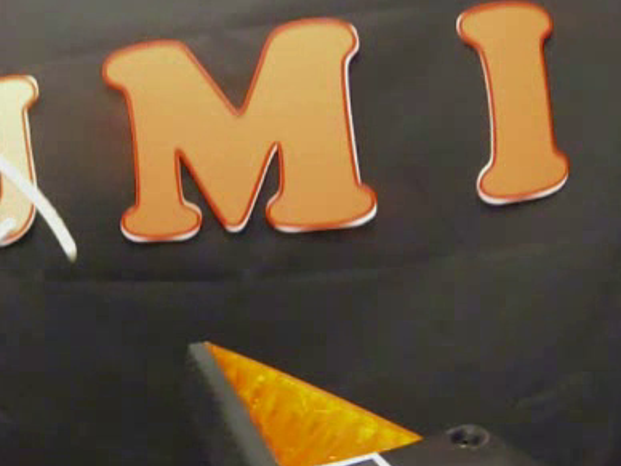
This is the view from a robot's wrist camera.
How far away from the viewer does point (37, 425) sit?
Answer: 79.3 cm.
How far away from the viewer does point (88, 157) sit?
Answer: 66.9 cm.
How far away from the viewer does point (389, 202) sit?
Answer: 67.3 cm.
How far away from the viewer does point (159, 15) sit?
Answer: 62.1 cm.
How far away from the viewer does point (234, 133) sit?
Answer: 65.3 cm.
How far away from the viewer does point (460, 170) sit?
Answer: 66.6 cm.
